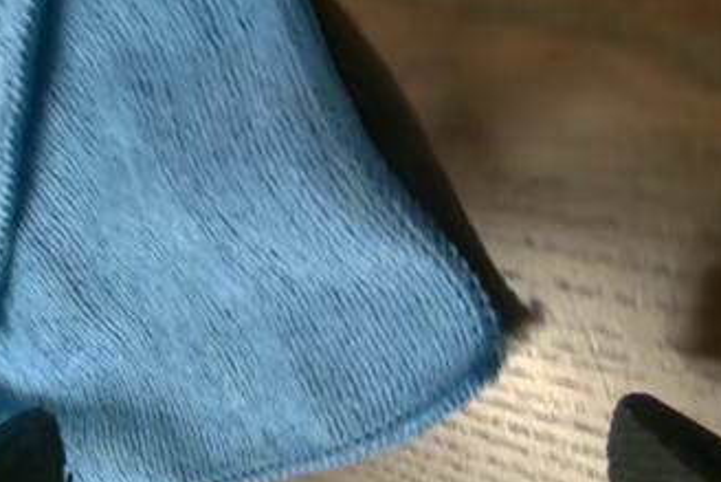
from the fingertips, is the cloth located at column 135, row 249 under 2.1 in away No.
